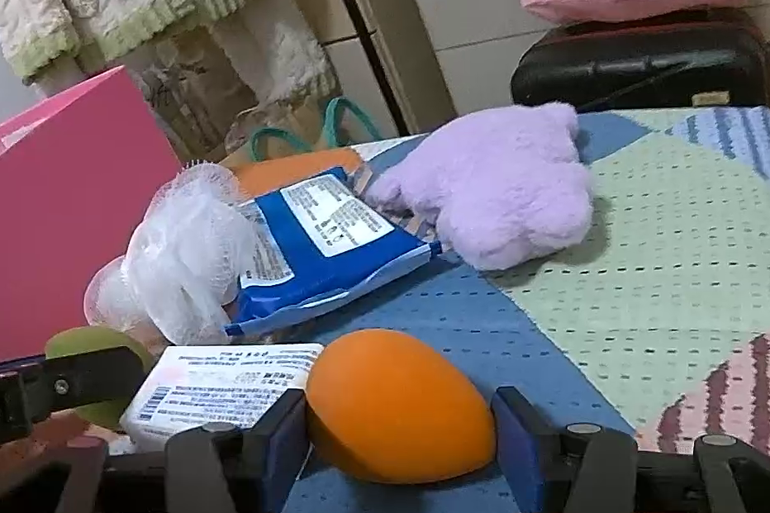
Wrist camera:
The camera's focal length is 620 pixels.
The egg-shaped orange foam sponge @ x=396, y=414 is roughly 4 cm across.
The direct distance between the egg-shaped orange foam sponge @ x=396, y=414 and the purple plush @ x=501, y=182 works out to 11 cm.
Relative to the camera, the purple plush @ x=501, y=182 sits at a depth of 22 cm.
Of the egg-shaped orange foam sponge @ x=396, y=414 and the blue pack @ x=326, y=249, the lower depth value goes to the egg-shaped orange foam sponge.
